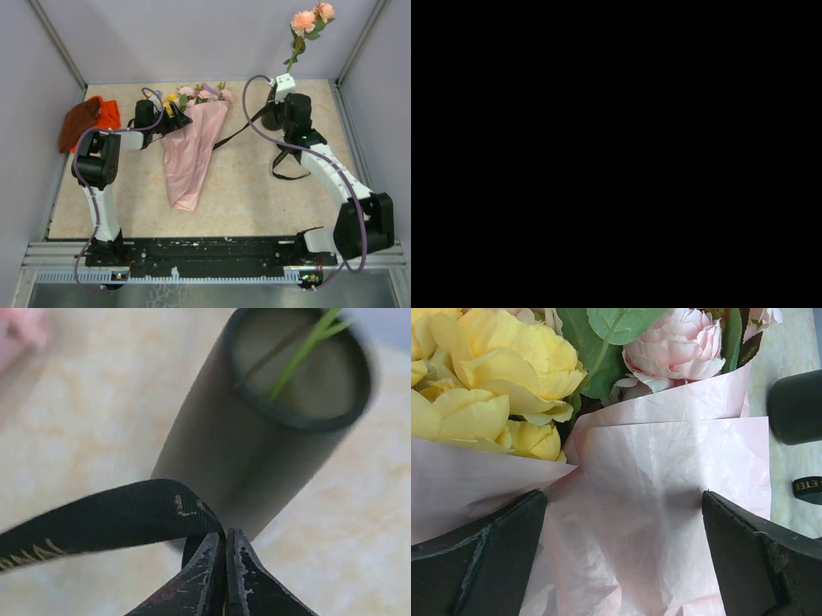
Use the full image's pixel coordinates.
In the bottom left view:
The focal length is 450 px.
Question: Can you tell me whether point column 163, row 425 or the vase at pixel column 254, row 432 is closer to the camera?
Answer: The vase at pixel column 254, row 432 is closer to the camera.

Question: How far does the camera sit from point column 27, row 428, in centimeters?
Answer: The camera is 37.9 cm from point column 27, row 428.

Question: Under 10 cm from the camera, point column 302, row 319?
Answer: Nope.

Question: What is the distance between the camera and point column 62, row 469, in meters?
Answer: 0.371 m from the camera.

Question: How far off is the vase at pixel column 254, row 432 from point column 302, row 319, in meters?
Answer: Approximately 0.062 m.

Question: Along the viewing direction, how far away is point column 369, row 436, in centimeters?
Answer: Point column 369, row 436 sits about 45.3 cm away.

